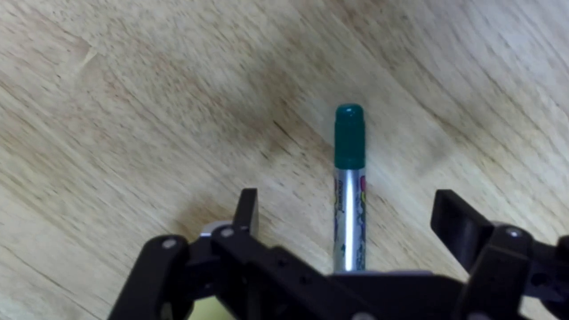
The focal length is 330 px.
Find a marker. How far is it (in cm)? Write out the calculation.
Pixel: (350, 126)
Edge pixels: (334, 188), (365, 188)
Apparent span = 365 - 334 = 31 px
True span ≈ 1.7 cm
Distance from the camera = focal length * true span / apparent span = 330 * 1.7 / 31 = 18.1 cm
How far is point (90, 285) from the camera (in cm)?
22.5
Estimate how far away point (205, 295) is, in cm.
11.4
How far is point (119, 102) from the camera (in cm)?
18.7
